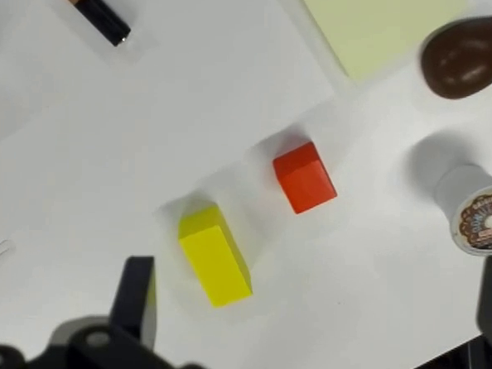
With respect to the block near x=217, y=259, the drumstick near x=477, y=55 is positioned to the right in the frame.
The vertical direction in the picture that takes the block near x=217, y=259 to the drumstick near x=477, y=55 is up.
Relative to the block near x=217, y=259, the cube near x=305, y=178 is on the right in the image.
The vertical direction in the picture that takes the block near x=217, y=259 to the cube near x=305, y=178 is up.
